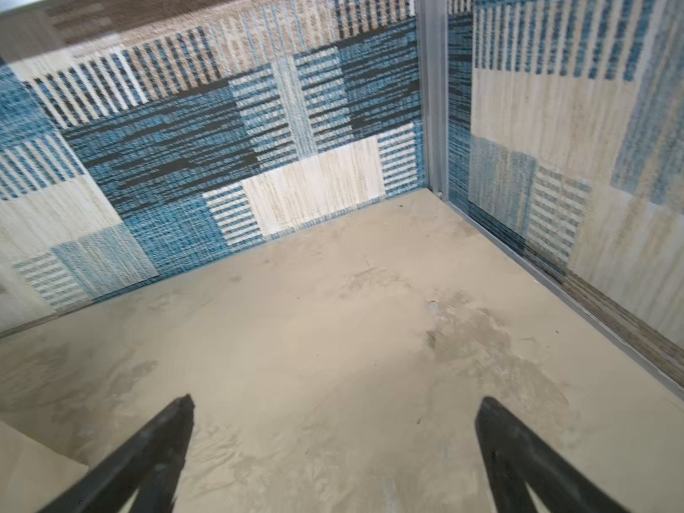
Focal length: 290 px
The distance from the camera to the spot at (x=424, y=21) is 0.44 metres.
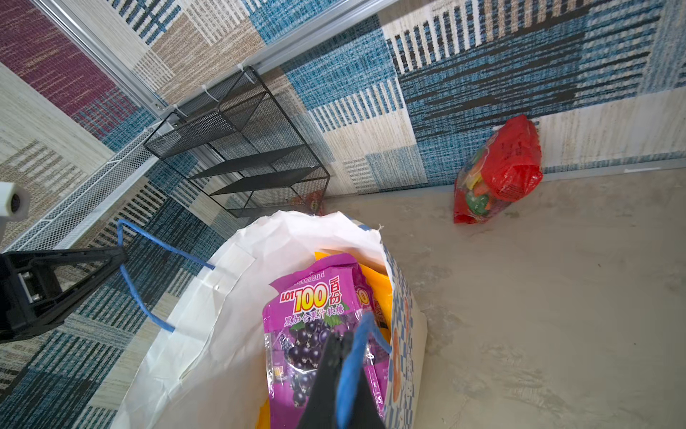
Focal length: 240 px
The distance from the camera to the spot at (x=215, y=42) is 0.49 metres.
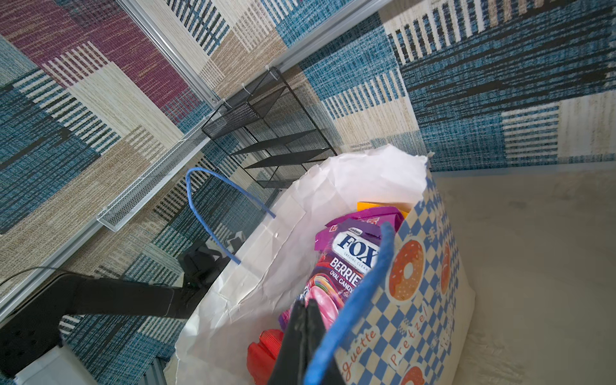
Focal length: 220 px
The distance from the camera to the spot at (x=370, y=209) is 0.30 metres.
